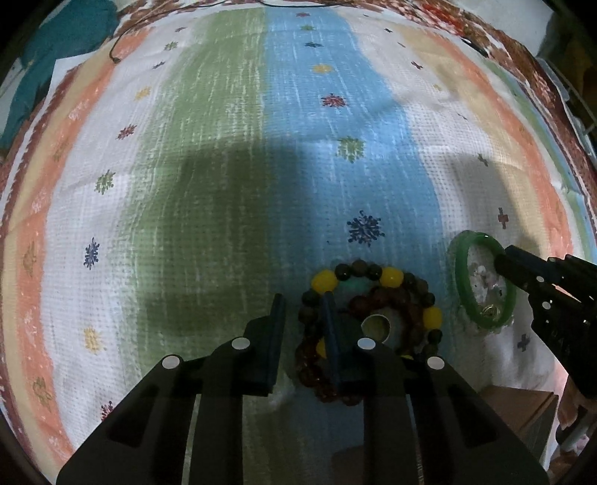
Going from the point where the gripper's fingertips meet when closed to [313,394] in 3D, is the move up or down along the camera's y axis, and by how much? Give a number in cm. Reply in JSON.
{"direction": "down", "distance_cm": 4.6}

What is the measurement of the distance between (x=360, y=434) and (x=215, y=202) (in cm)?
16.9

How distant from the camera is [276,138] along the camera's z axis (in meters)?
0.15

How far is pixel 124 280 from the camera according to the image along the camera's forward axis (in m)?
0.11

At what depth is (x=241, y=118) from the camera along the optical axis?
15.1 centimetres

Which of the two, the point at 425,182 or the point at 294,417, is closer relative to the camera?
the point at 294,417

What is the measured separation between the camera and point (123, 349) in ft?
0.32

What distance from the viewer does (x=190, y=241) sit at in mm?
121

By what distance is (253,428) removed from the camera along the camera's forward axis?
9.5cm

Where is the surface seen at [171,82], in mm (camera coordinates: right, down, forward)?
(-135, -169, 162)

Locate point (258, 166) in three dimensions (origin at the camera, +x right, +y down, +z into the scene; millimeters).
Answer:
(-28, -51, 139)

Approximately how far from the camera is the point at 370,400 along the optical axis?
5.1 cm

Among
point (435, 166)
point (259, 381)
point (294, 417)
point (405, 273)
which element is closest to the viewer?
point (259, 381)

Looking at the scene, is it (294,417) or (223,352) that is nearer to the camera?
(223,352)

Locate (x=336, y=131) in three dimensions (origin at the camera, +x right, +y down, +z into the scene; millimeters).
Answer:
(25, -84, 152)

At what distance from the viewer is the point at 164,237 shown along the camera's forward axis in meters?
0.12

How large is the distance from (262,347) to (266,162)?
112 mm

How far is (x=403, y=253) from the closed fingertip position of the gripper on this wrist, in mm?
70

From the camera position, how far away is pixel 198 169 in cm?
13.6

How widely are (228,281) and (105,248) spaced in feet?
0.32

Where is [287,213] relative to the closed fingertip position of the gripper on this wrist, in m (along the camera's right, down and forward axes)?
(-0.008, -0.054, 0.002)

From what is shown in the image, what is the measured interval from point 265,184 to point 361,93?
0.425 feet

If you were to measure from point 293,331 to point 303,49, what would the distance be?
0.28 m

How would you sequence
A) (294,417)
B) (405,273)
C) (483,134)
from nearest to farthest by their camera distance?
(294,417)
(405,273)
(483,134)

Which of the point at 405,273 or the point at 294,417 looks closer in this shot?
the point at 294,417

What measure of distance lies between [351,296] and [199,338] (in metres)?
0.09

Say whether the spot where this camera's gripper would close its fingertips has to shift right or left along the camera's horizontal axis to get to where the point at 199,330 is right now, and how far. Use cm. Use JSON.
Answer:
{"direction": "left", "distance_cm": 5.5}
